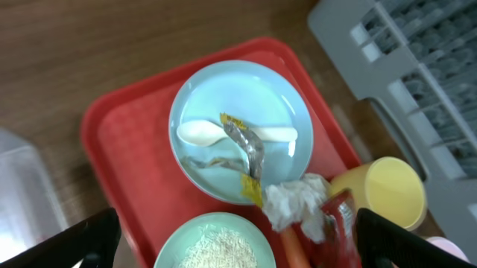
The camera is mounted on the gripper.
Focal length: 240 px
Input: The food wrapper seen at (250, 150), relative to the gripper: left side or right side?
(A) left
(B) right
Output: B
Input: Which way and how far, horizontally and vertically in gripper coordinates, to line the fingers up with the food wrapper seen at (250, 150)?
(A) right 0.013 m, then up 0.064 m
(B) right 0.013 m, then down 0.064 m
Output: B
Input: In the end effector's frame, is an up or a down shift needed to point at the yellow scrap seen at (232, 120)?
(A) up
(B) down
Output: B
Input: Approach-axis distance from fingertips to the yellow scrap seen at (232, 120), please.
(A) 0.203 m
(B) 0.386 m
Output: A
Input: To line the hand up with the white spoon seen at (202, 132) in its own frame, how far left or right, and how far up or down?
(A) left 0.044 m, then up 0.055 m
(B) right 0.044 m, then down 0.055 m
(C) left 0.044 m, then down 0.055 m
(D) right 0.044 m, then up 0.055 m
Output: C
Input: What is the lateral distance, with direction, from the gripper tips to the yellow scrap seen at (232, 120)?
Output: left 0.007 m
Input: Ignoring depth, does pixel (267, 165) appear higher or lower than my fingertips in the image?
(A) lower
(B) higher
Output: B
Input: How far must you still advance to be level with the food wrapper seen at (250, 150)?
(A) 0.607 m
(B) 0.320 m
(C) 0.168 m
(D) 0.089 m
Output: C
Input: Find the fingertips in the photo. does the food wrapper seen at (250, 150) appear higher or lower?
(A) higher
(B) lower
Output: A
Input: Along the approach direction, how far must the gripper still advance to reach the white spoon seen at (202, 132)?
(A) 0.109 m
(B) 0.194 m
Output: B
